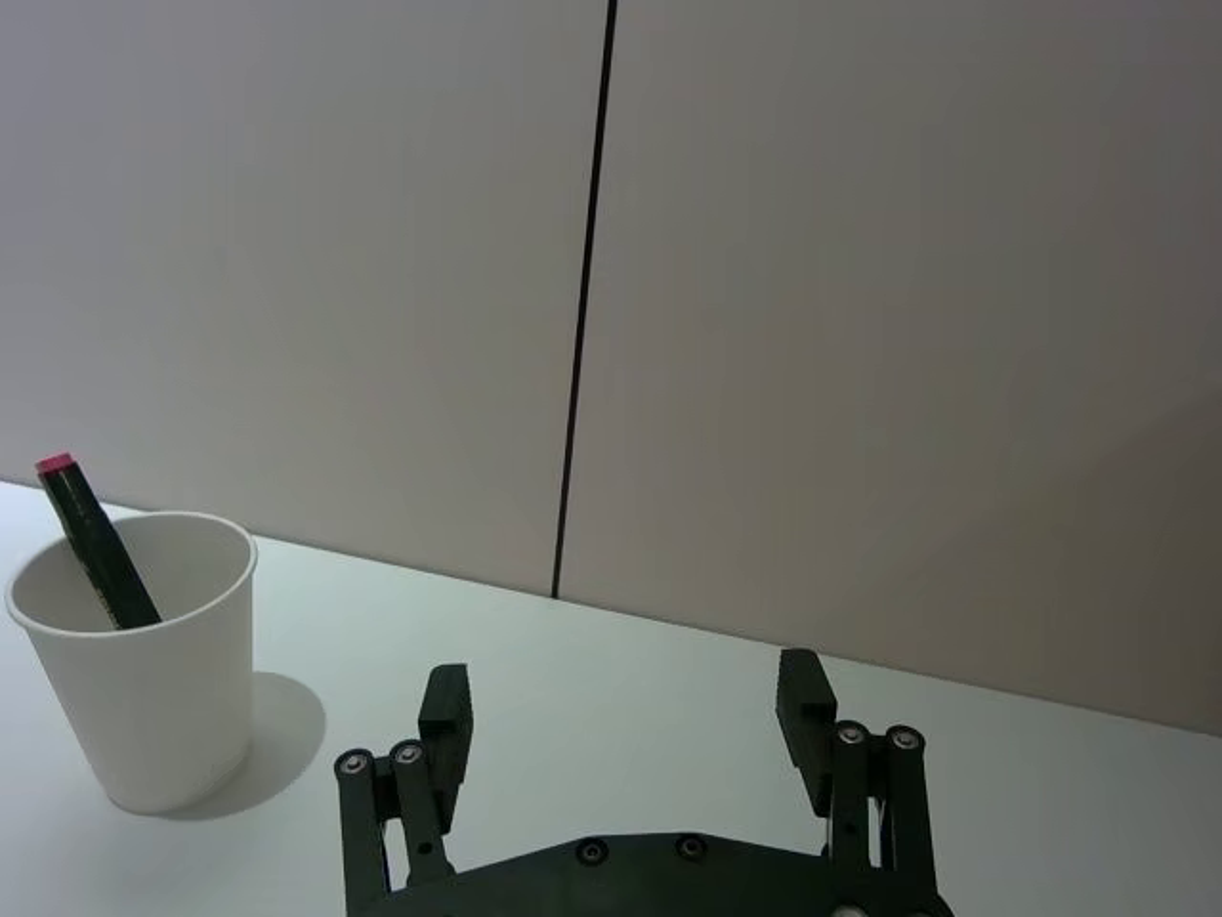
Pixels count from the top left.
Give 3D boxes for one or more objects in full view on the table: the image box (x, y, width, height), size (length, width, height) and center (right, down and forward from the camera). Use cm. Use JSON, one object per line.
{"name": "white paper cup", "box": [6, 512, 250, 302], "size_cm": [8.6, 8.1, 13.7], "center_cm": [-20.3, 9.9, 34.5]}

